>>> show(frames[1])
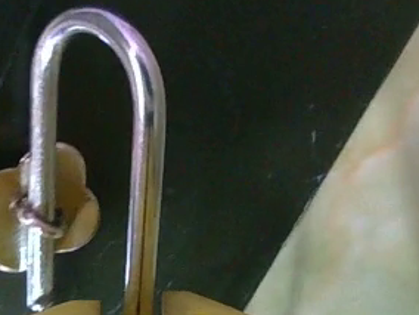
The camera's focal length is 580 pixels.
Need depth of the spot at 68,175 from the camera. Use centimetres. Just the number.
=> 10.1
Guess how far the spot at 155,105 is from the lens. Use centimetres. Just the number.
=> 7.1
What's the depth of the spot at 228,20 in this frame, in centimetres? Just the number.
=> 10.4
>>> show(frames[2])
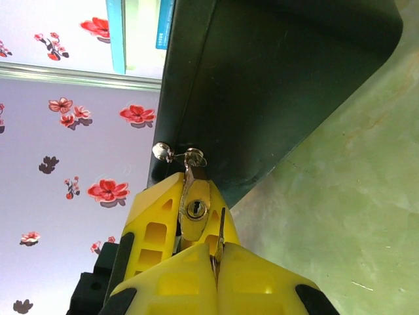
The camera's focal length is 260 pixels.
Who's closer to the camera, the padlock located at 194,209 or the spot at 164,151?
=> padlock located at 194,209
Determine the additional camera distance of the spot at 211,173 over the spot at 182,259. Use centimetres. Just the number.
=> 11.8
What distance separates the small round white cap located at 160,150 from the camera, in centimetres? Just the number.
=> 17.2
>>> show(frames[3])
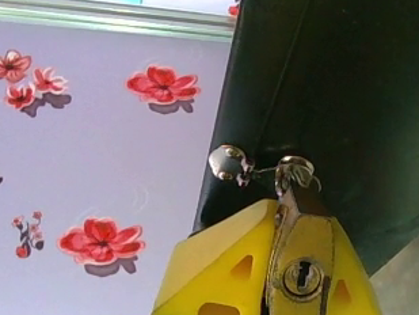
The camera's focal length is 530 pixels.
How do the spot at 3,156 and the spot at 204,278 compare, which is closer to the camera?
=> spot at 204,278
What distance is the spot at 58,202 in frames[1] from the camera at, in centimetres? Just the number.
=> 10.0
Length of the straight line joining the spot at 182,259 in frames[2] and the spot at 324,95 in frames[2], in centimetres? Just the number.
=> 10.3
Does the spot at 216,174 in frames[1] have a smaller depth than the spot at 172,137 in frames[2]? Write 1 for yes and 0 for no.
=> 1
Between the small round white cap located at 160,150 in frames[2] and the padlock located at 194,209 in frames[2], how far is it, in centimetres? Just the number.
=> 6.8
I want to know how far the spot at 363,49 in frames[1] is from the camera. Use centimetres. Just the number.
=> 11.7
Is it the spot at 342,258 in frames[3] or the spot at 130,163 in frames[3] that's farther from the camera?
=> spot at 130,163 in frames[3]
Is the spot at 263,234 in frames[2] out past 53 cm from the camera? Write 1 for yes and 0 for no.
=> 0
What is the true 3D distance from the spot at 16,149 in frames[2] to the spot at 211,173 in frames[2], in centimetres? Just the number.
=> 79.5
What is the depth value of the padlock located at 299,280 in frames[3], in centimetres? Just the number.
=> 11.1
